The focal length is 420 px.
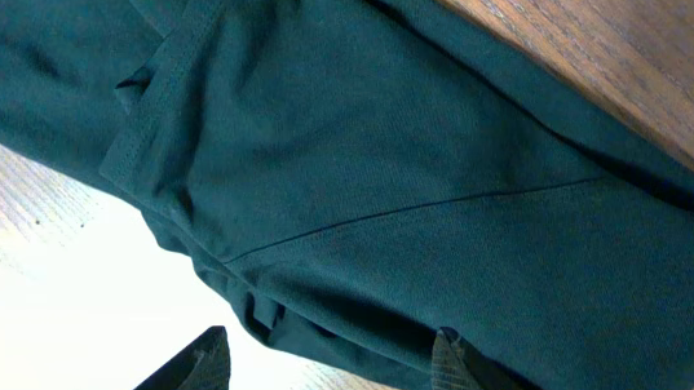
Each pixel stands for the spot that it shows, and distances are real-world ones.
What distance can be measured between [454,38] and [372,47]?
34 mm

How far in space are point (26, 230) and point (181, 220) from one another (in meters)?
0.15

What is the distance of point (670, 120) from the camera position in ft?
0.56

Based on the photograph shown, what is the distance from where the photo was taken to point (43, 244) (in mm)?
267

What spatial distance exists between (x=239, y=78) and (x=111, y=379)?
242 millimetres

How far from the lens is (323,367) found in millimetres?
241

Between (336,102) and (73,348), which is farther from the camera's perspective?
(73,348)

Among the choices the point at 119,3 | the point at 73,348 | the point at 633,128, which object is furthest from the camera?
the point at 73,348

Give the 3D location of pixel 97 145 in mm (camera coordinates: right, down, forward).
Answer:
(-128, -26, 211)

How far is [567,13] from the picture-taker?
169mm

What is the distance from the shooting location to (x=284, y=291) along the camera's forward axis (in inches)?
7.48

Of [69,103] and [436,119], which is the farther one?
[69,103]

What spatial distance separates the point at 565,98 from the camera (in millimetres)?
174

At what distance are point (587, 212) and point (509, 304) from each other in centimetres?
5.0

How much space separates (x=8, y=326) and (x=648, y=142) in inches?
16.15

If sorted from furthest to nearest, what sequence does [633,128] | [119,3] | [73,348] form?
[73,348] > [119,3] > [633,128]

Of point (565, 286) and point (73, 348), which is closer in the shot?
point (565, 286)

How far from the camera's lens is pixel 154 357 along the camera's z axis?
27.1cm

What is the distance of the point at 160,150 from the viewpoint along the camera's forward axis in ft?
0.61

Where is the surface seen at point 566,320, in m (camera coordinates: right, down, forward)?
(0.092, 0.053, 0.177)

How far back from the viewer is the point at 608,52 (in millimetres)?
170

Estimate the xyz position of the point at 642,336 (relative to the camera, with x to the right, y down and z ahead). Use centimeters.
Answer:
(12.2, 5.9, 17.5)

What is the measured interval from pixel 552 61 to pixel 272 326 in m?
0.18
